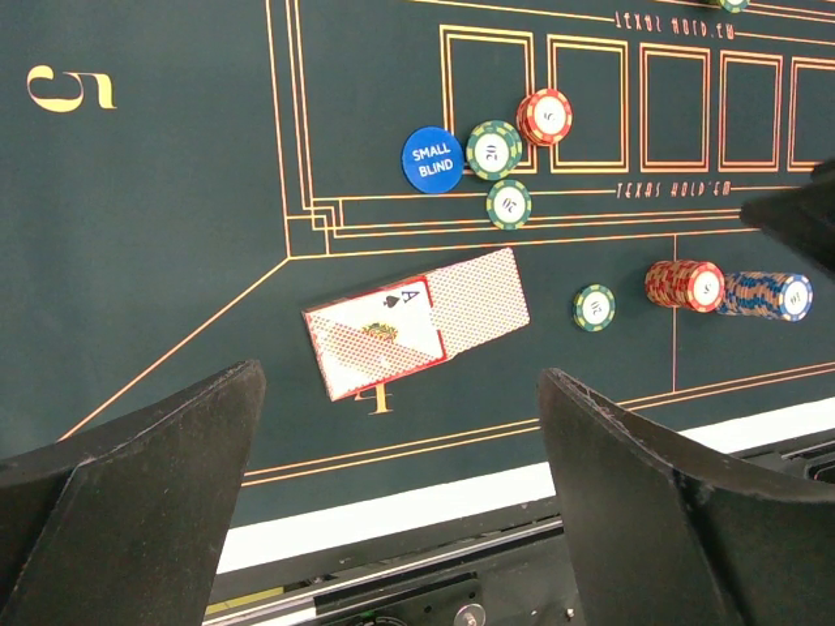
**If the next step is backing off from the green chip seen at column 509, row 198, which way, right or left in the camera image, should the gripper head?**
left

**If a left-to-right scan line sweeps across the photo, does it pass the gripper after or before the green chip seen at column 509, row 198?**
before

